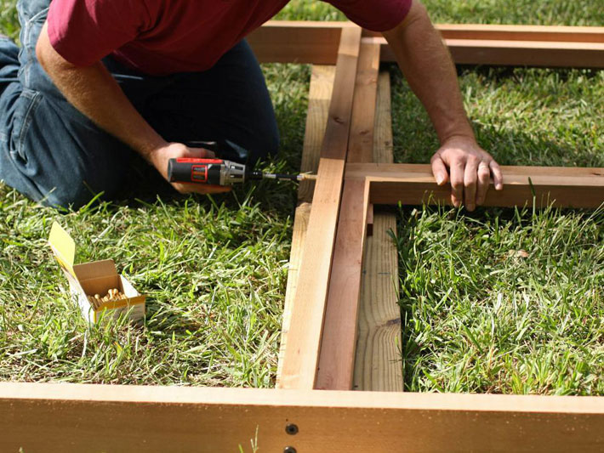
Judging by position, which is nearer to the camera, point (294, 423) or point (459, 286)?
point (294, 423)

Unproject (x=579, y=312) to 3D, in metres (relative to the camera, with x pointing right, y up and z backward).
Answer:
(0.81, -0.25, -2.04)

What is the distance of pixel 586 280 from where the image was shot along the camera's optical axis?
85.4 inches

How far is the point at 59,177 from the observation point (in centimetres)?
274

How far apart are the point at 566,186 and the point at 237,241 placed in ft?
3.84

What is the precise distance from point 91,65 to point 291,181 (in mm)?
905

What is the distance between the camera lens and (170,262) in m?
2.40

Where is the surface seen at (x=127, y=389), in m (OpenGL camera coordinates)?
(-0.38, -0.36, -1.54)

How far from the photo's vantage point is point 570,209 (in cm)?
253

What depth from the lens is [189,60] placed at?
9.16 feet

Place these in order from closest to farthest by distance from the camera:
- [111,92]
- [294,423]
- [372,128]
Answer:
[294,423] → [111,92] → [372,128]

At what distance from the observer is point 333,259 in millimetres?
2164

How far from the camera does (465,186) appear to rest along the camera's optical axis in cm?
244

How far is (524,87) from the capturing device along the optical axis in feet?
11.8

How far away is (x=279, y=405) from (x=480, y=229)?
1226 mm

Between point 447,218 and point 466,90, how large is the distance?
1.31 meters

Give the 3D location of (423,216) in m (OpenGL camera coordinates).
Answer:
(0.42, 0.04, -2.45)

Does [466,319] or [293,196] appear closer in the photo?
[466,319]

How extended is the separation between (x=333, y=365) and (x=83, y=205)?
1.45 metres

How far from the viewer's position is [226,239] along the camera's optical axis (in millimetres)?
2545

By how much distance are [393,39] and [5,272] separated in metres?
1.64

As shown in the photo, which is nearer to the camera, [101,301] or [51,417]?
[51,417]

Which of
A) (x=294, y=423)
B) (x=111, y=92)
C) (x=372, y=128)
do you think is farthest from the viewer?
(x=372, y=128)
